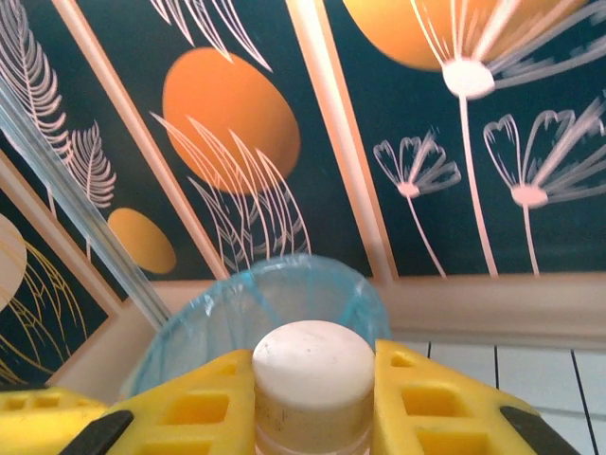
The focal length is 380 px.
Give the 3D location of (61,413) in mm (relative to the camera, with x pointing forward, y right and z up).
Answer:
(165, -108, -81)

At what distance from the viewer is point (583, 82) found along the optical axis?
38.2 cm

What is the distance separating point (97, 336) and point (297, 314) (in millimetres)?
567

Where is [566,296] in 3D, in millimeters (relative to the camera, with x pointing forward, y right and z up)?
(535, 381, -93)

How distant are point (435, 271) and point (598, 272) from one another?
0.212 m

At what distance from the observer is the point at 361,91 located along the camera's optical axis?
0.466m

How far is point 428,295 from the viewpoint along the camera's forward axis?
24.61 inches

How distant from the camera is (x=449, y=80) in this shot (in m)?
0.424

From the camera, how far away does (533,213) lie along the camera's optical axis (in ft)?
1.585

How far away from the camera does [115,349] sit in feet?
2.808

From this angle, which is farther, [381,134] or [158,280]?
[158,280]

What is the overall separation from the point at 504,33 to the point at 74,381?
937mm

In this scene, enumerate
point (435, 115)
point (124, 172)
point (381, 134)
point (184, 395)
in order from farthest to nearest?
point (124, 172)
point (381, 134)
point (435, 115)
point (184, 395)

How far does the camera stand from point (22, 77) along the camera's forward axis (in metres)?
0.649

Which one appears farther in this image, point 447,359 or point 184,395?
point 447,359

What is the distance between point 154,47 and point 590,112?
551mm

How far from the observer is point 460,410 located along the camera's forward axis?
0.217 feet
